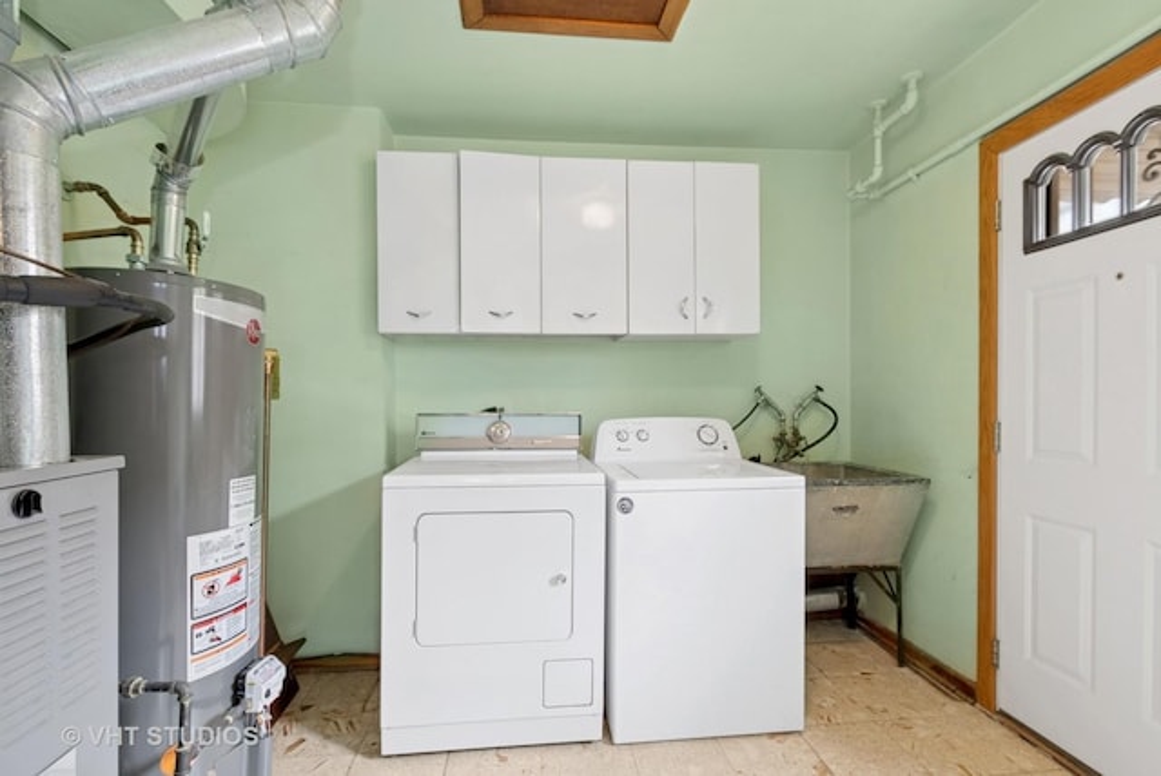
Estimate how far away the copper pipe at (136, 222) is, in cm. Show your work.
Endpoints: (63, 183), (198, 270)
True size ≈ 45.6 cm
Apparent size = sqrt((198 - 63)^2 + (270 - 183)^2) = 161 px
Focal length ≈ 520 px
Distance from the camera = focal length * true size / apparent size = 520 * 45.6 / 161 = 147.3 cm
